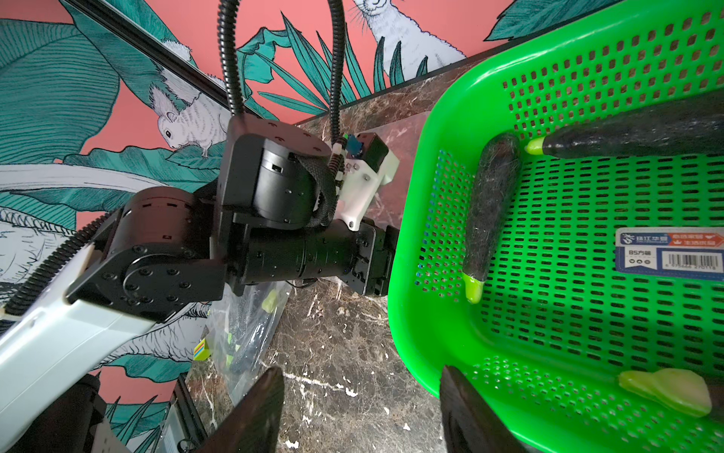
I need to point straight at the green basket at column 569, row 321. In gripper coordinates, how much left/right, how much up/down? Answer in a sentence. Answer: You'd move 174 millimetres right and 67 millimetres down.
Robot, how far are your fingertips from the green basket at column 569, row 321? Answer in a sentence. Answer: Distance is 210 millimetres.
